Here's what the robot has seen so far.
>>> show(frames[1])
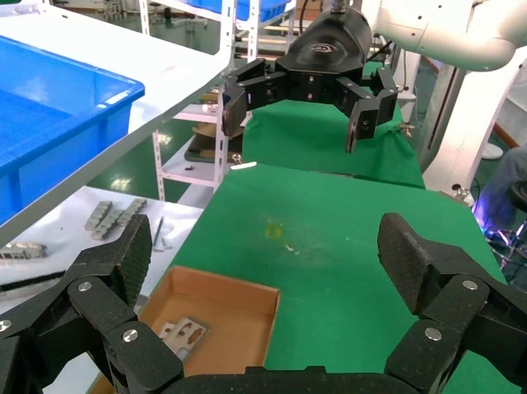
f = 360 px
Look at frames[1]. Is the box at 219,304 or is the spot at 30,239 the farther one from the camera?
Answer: spot at 30,239
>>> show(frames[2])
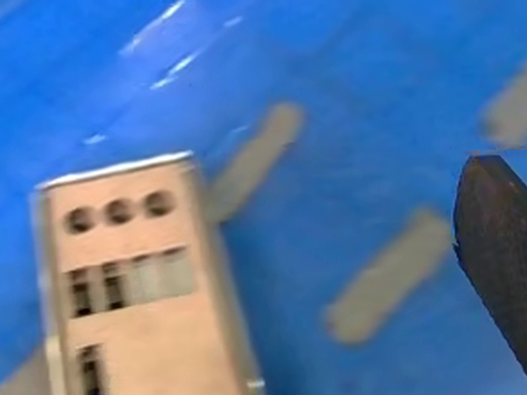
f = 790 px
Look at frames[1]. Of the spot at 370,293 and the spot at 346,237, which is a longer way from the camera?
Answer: spot at 346,237
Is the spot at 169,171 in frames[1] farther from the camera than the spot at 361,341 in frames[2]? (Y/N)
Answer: Y.
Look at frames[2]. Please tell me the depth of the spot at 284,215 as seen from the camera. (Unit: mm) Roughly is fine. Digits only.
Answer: 228
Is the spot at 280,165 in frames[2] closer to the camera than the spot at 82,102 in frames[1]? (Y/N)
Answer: Y.
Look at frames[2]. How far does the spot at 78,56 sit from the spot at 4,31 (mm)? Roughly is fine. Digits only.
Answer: 30
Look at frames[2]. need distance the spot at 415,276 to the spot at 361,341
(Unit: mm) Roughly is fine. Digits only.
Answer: 24
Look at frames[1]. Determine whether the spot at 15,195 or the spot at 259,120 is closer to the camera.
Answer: spot at 15,195
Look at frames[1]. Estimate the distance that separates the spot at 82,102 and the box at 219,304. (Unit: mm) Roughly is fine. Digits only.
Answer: 366
